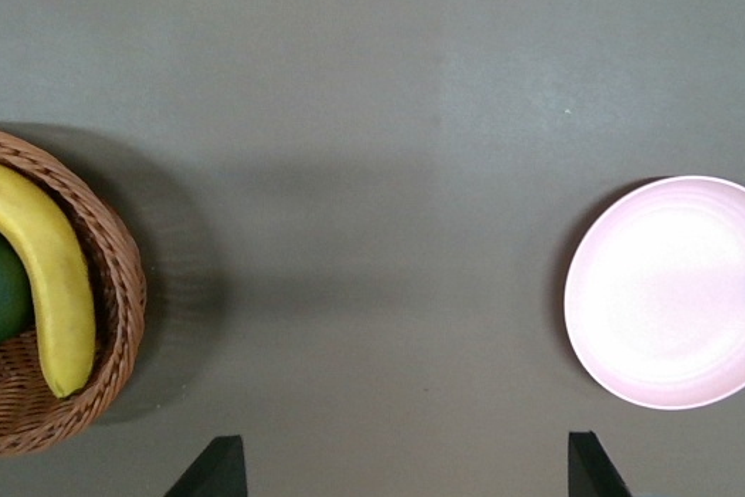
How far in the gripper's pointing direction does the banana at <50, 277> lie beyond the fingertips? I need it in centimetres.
~23.0 cm.
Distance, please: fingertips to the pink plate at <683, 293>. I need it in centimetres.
~37.2 cm.
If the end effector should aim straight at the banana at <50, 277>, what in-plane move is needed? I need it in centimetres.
Left 26.8 cm, up 0.9 cm.
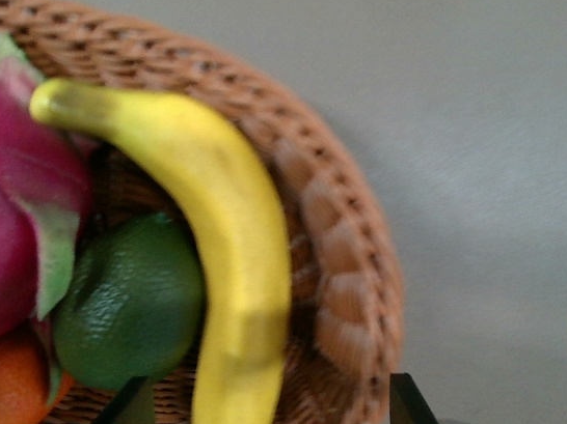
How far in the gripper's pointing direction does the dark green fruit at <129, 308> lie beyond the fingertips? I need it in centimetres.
~1.1 cm.
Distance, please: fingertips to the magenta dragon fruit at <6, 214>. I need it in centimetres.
~11.9 cm.
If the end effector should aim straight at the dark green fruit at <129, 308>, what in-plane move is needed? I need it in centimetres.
Left 6.1 cm, up 2.8 cm.
